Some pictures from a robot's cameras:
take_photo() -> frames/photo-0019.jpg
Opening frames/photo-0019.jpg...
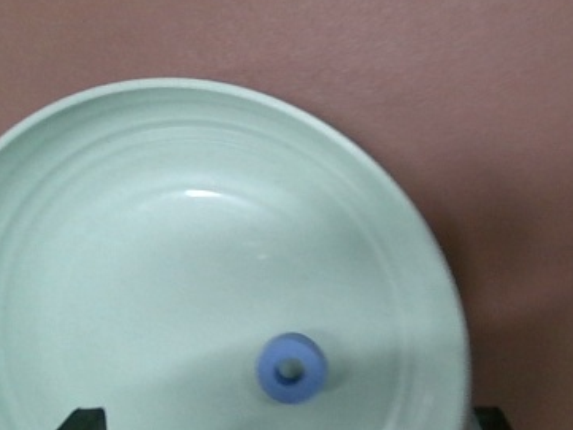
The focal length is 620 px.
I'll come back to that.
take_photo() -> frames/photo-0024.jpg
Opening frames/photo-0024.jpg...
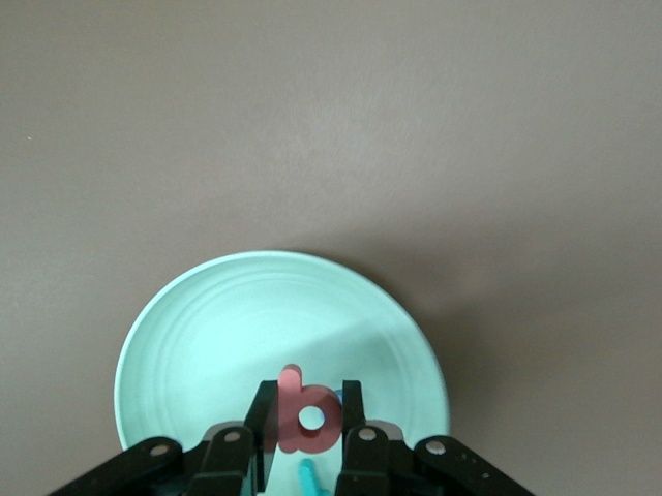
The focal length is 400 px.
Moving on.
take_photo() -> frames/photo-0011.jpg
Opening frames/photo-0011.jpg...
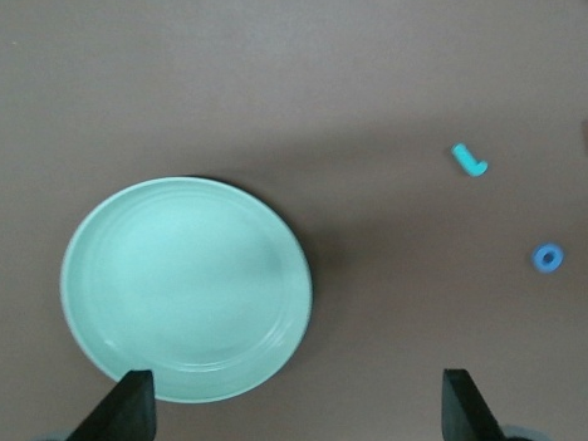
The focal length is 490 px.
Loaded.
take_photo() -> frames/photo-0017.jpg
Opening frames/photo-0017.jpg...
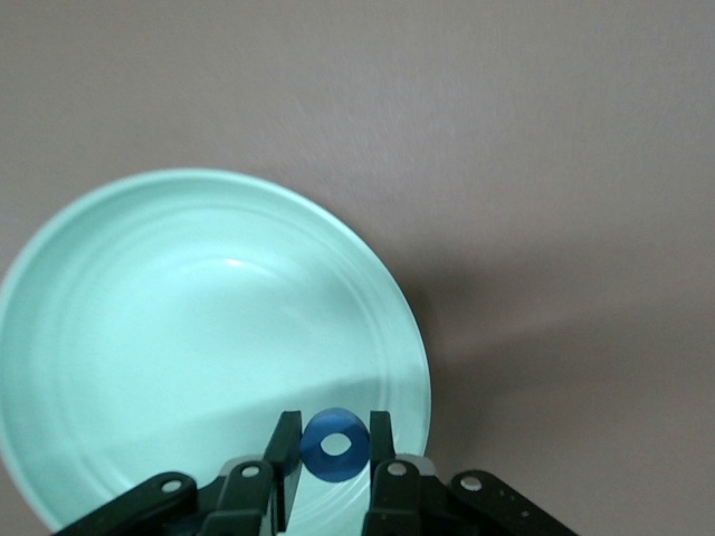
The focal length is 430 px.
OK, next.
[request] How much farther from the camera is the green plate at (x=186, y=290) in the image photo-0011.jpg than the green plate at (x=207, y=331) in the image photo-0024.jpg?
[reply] 6.8 in.
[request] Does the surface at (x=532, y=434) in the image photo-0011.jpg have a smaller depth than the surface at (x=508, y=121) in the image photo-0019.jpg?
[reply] No.
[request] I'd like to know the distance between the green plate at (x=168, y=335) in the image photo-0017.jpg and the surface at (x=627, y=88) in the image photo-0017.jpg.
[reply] Roughly 9.4 in.
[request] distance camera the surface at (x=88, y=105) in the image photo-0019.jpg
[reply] Roughly 8.2 in.
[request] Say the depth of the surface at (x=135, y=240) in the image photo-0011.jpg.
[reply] Roughly 16.2 in.
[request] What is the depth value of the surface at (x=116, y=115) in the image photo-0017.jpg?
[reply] Roughly 8.0 in.
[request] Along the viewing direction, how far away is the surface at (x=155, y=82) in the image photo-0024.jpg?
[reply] Roughly 9.5 in.
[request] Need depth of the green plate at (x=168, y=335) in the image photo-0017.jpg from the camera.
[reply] Roughly 8.2 in.
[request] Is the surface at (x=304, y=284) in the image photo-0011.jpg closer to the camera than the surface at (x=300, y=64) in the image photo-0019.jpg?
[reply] No.
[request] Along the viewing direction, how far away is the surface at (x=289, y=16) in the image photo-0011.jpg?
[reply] Roughly 14.4 in.
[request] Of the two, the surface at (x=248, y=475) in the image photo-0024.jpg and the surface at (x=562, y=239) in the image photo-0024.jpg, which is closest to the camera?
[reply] The surface at (x=248, y=475) in the image photo-0024.jpg.
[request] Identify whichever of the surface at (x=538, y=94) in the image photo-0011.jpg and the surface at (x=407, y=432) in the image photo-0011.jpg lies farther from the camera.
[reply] The surface at (x=407, y=432) in the image photo-0011.jpg.
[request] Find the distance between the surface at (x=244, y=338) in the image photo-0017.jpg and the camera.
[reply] Roughly 8.1 in.
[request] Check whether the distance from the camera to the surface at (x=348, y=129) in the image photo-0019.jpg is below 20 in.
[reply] Yes.
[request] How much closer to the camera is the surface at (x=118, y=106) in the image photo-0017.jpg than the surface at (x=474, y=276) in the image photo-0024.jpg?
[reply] 1.4 in.
